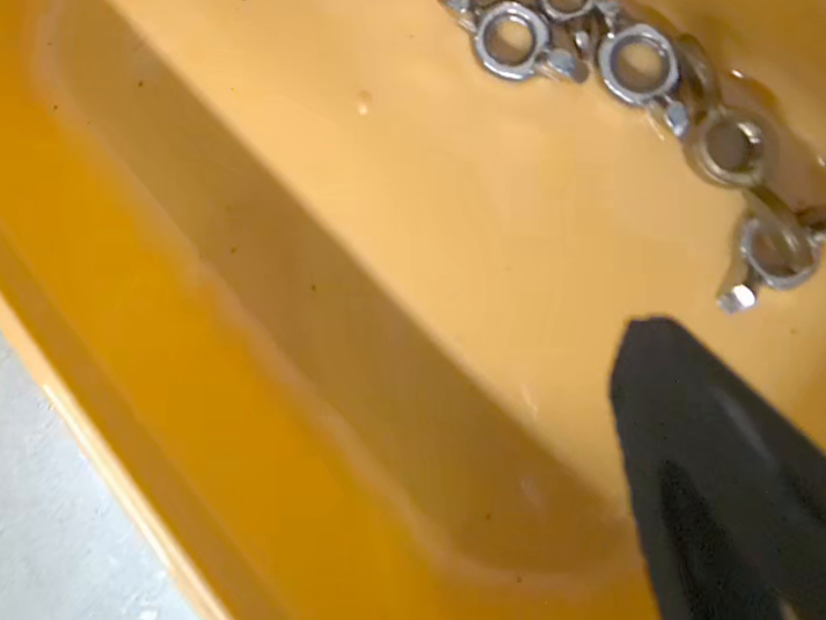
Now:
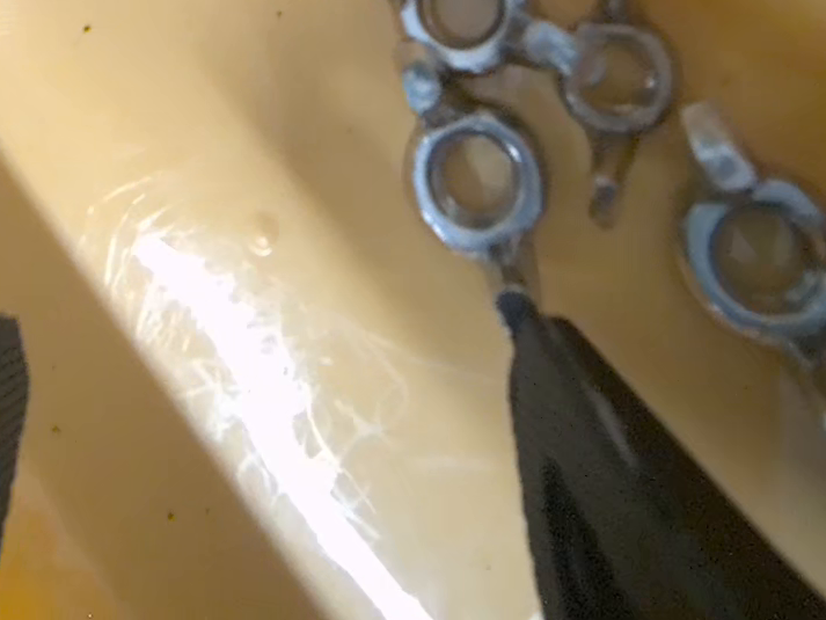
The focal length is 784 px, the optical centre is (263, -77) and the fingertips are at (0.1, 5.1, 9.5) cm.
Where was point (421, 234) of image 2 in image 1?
[478, 77]
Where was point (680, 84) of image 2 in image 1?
out of view
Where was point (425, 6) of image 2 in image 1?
out of view
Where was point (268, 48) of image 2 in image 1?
out of view
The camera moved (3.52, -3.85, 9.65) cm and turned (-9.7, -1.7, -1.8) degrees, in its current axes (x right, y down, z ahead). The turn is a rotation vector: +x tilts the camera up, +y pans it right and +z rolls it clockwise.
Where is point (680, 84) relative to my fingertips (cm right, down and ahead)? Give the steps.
In image 1: out of view, so can't triangulate
Depth ≈ 11.1 cm
Right of the camera ≈ 5.9 cm
Down from the camera ≈ 2.1 cm
Offset = (right, down, depth) − fingertips = (5.9, 2.1, 11.1) − (0.1, 5.1, 9.5) = (5.8, -3.0, 1.6) cm
Between the fingers? no
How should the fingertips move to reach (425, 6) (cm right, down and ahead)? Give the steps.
In image 1: out of view, so can't triangulate
Depth ≈ 12.1 cm
Right of the camera = (x − centre x) × depth / focal length = (425 − 263) × 12.1 / 784 = 2.5 cm
Down from the camera = (y − centre y) × depth / focal length = (6 − (-77)) × 12.1 / 784 = 1.3 cm
Offset = (right, down, depth) − fingertips = (2.5, 1.3, 12.1) − (0.1, 5.1, 9.5) = (2.4, -3.8, 2.6) cm
Between the fingers? no
